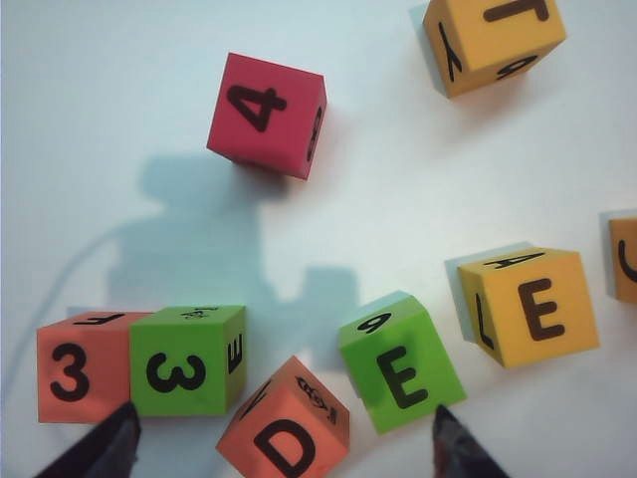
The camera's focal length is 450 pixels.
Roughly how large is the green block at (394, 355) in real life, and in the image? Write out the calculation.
Physical size ≈ 7.3 cm
Edge pixels: (371, 304), (422, 415)
Apparent size = √((422 − 371)² + (415 − 304)²) = 122 px
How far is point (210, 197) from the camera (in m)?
0.286
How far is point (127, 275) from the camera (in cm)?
29.0
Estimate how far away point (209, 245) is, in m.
0.287
